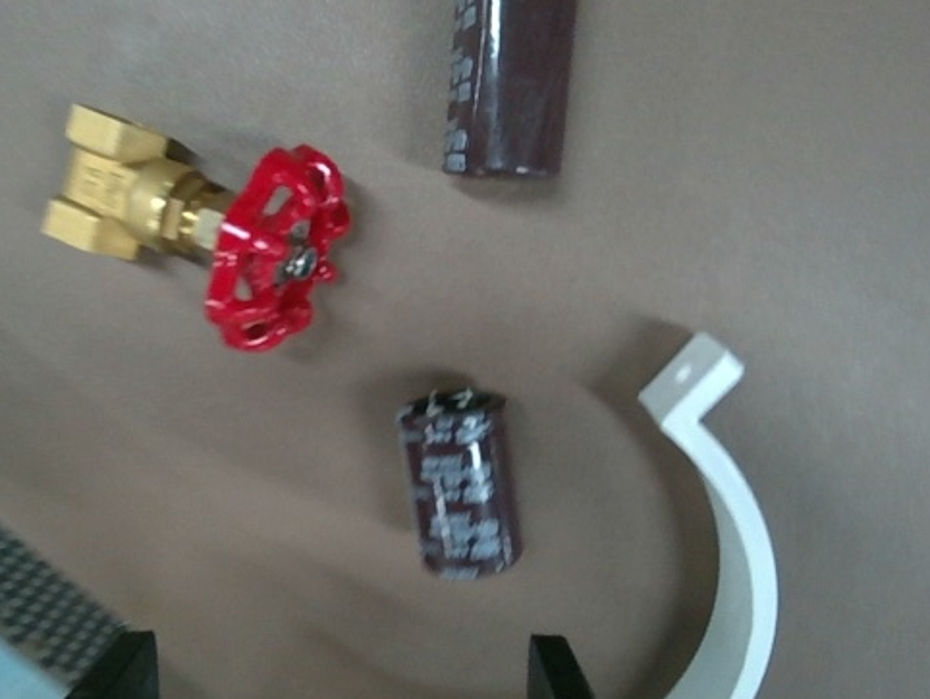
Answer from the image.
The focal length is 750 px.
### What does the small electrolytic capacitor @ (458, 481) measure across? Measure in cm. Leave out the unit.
2.7

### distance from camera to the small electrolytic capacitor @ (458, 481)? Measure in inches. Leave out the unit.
8.0

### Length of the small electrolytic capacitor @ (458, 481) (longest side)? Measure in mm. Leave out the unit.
53

